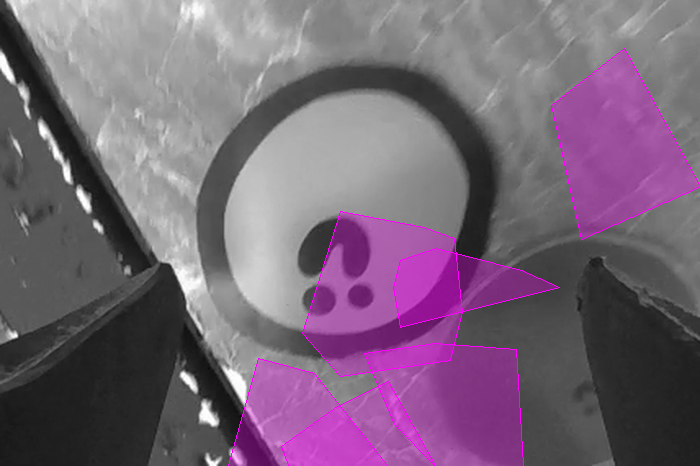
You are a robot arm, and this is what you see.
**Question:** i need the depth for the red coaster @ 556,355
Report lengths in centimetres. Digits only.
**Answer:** 22

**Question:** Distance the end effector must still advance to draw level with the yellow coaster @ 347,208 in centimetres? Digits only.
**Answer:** 5

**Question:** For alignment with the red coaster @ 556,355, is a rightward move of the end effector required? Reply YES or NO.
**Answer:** YES.

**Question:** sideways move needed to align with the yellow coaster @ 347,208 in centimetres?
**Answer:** 1 to the left

